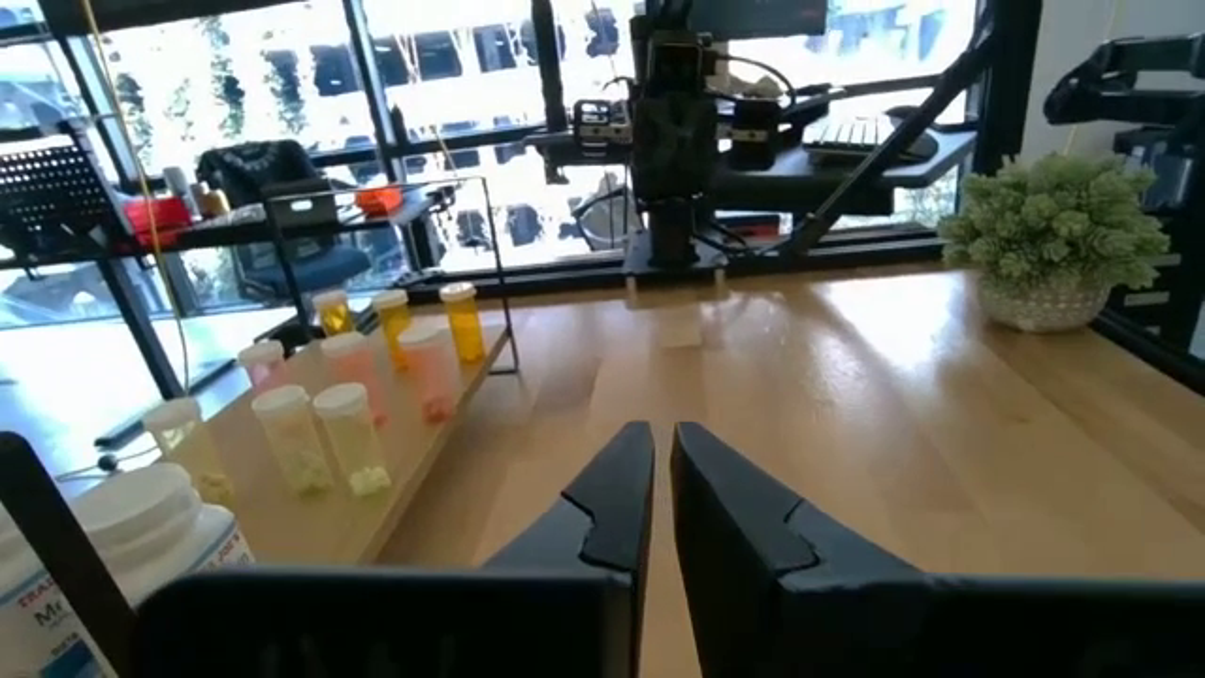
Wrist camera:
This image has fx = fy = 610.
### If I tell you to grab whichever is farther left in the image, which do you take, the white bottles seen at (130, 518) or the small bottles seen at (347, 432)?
the white bottles

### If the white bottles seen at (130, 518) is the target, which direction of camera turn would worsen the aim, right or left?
right

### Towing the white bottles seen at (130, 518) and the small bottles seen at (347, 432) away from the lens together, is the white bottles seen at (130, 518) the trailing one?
yes

